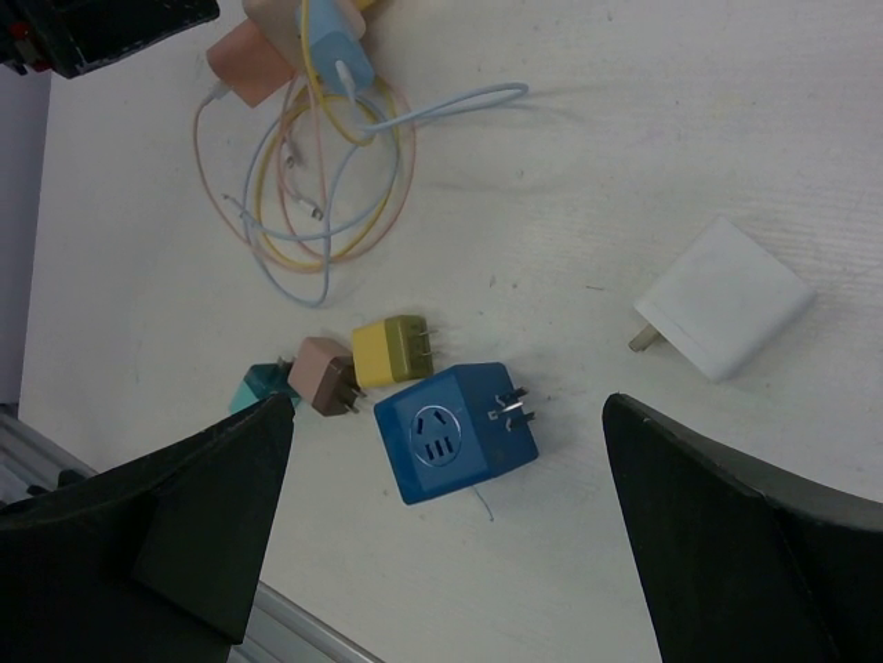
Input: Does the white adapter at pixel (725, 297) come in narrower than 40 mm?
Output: No
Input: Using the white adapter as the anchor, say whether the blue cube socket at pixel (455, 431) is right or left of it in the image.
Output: Left
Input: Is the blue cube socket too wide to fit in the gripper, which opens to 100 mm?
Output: No
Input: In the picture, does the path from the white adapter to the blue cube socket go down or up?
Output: Down
